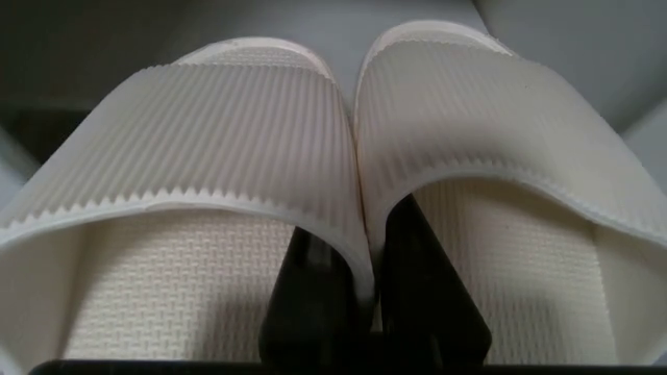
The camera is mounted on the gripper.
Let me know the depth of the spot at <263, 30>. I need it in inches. 9.8 inches
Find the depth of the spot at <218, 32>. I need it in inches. 9.6 inches
